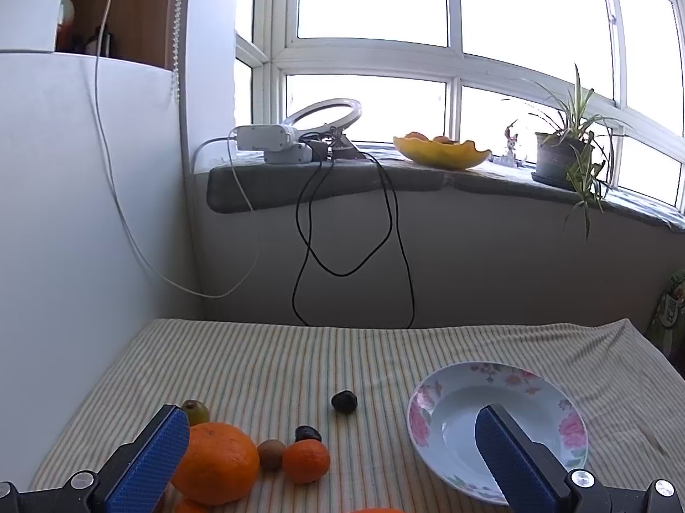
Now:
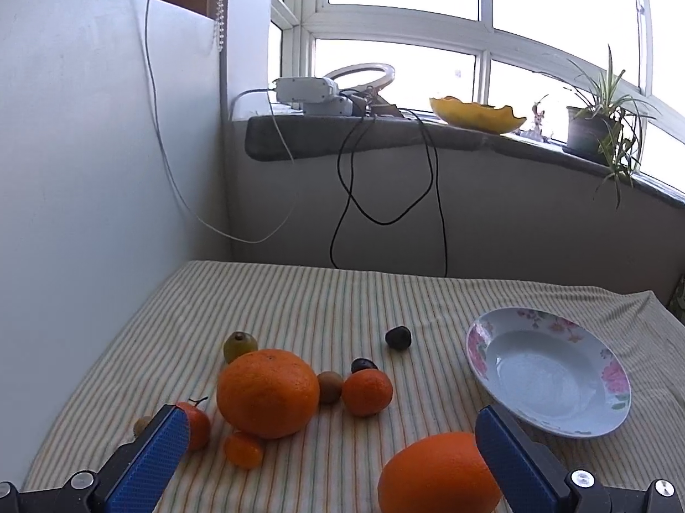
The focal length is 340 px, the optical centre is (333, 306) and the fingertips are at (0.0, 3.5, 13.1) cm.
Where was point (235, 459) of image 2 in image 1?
out of view
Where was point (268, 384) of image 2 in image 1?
[206, 461]
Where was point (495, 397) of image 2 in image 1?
[431, 467]
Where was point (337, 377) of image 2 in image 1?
[279, 445]
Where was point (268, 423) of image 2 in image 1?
[209, 493]
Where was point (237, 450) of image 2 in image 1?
out of view
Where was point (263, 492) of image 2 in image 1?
out of view
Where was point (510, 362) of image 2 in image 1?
[457, 423]
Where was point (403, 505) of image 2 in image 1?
out of view
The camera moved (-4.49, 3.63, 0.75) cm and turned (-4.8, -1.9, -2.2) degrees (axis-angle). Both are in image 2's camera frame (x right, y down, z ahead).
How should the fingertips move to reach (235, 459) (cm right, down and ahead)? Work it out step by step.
Same point in image 1: out of view, so can't triangulate
Depth by eye ~ 20.8 cm
Right of the camera ~ -6.7 cm
Down from the camera ~ 10.4 cm
Offset = (right, down, depth) - fingertips = (-6.7, 10.4, 20.8) - (0.0, 3.5, 13.1) = (-6.7, 6.9, 7.7) cm
Between the fingers? no
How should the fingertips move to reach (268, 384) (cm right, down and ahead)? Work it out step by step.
Same point in image 1: (206, 461)
Lens distortion: too large to triangulate
Depth by eye ~ 21.3 cm
Right of the camera ~ -4.2 cm
Down from the camera ~ 5.0 cm
Offset = (right, down, depth) - fingertips = (-4.2, 5.0, 21.3) - (0.0, 3.5, 13.1) = (-4.2, 1.5, 8.2) cm
Between the fingers? no
